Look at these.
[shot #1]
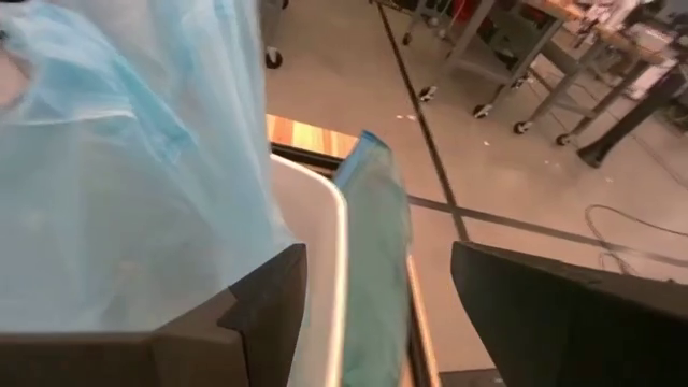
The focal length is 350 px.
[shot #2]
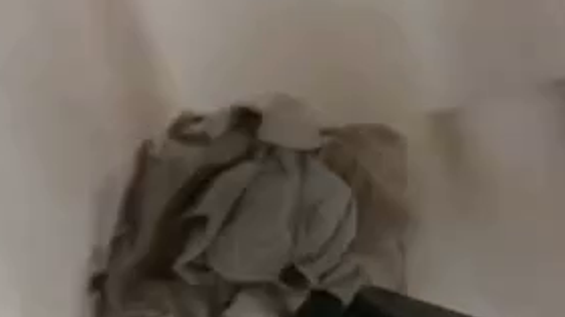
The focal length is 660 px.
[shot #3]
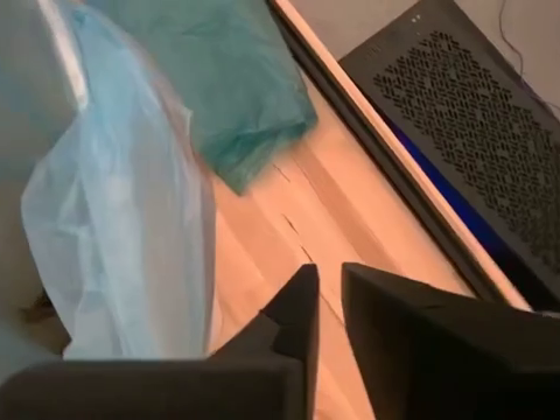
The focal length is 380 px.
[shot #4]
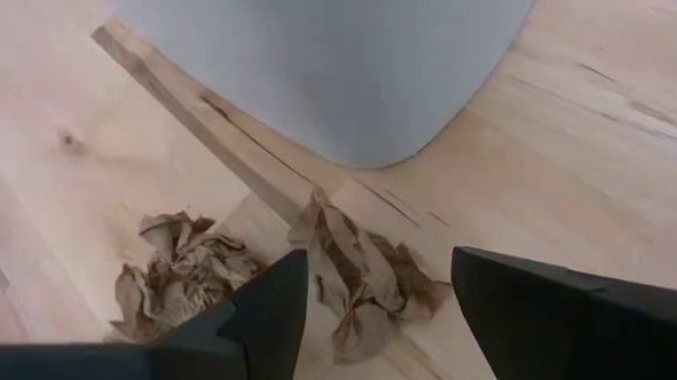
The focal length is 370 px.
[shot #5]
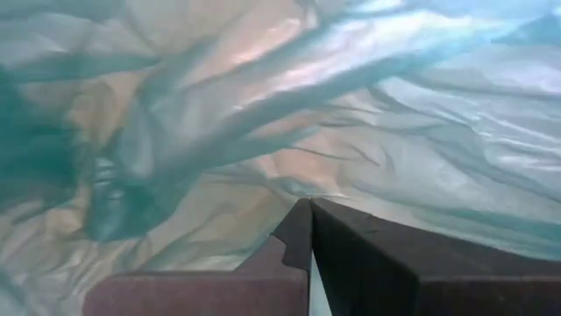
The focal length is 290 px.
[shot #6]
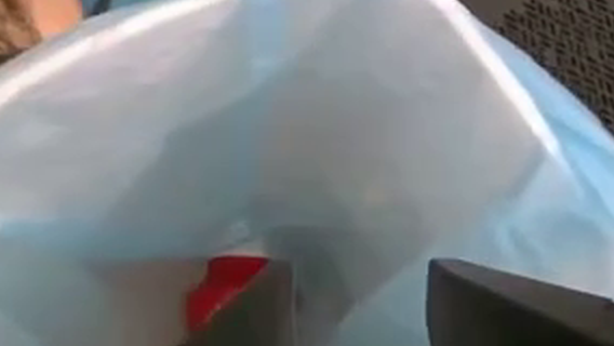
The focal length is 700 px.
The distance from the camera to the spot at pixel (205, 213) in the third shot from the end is 18 cm.
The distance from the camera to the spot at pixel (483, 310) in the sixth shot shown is 9 cm.
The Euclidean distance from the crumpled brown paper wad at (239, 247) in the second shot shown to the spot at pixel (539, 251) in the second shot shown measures 6 cm.
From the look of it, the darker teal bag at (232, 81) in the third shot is 43 cm from the camera.
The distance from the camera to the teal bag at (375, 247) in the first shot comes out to 57 cm.
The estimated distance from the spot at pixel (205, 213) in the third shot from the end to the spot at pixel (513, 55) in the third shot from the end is 16 cm.
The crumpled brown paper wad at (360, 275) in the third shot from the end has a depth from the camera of 14 cm.
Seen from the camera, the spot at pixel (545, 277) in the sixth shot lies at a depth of 19 cm.
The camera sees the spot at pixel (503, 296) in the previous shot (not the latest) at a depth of 3 cm.
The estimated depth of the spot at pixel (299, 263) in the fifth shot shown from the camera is 6 cm.
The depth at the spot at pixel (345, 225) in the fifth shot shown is 7 cm.
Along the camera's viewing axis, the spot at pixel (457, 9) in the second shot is 12 cm out.
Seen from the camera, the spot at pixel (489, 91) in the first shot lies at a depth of 349 cm.
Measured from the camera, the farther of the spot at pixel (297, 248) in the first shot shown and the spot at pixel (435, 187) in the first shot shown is the spot at pixel (435, 187) in the first shot shown.
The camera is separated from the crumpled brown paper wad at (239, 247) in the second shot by 12 cm.
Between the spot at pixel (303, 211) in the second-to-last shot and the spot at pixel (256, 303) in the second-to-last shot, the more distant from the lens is the spot at pixel (303, 211) in the second-to-last shot.
